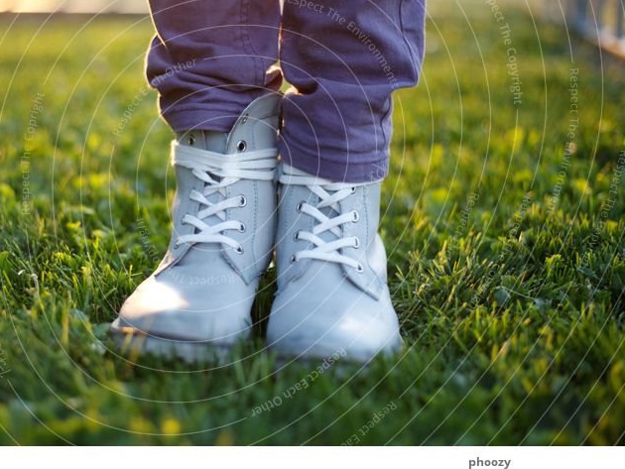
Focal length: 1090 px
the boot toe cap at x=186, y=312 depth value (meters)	0.710
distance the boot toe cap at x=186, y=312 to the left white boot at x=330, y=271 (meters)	0.104
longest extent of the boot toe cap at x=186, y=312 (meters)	0.084
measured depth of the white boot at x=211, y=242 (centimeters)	75.3
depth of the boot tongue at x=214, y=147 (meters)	0.766
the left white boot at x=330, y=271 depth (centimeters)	73.8
